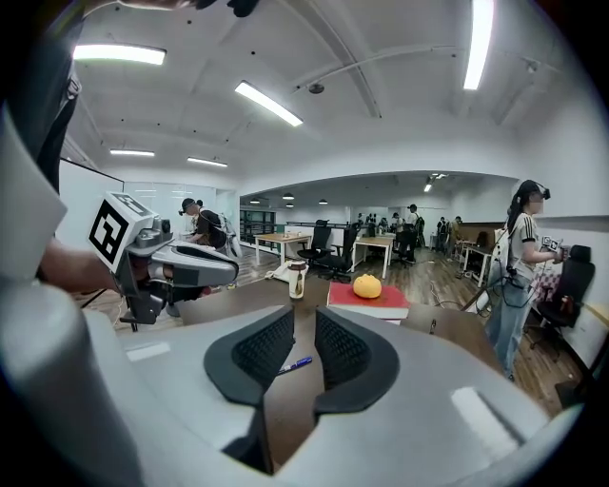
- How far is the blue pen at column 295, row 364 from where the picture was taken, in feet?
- 1.0 ft
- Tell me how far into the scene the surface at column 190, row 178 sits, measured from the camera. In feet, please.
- 12.6 ft
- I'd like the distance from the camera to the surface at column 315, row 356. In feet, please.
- 1.2 ft
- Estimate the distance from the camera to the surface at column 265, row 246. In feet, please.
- 14.3 ft
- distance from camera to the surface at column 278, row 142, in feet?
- 12.2 ft
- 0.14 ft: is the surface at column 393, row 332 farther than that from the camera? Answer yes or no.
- Yes
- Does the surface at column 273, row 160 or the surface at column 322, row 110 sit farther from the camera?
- The surface at column 273, row 160
